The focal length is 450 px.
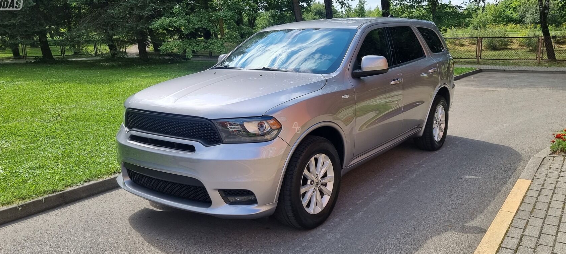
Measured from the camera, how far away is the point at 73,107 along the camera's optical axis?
10.1 m

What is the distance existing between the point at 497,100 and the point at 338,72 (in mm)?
8485

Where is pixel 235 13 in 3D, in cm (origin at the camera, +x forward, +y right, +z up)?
(2066, -217, 527)

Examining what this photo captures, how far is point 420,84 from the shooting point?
577cm

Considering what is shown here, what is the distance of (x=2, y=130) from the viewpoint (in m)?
7.72

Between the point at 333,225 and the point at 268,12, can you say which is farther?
the point at 268,12

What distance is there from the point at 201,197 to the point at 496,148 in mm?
4932

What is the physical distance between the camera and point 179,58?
88.6 ft

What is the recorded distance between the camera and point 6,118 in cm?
880

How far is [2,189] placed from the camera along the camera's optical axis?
4.84m

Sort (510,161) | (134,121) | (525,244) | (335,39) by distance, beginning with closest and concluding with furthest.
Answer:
(525,244) < (134,121) < (335,39) < (510,161)

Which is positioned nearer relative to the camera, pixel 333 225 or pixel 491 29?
pixel 333 225

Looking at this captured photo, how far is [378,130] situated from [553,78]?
15149 millimetres

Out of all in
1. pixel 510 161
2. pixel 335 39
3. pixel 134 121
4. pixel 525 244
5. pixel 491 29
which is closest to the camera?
pixel 525 244

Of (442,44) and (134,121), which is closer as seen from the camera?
(134,121)

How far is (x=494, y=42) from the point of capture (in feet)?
87.3

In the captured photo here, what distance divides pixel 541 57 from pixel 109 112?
69.2 ft

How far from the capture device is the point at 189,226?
4.18 meters

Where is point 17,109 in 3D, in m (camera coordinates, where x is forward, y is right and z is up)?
(9.87, -5.78, 0.38)

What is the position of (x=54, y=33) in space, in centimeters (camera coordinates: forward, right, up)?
(2623, -1325, 540)

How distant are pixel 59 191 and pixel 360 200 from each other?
3.22m

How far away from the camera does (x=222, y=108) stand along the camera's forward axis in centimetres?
354

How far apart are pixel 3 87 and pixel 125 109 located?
12.7 m
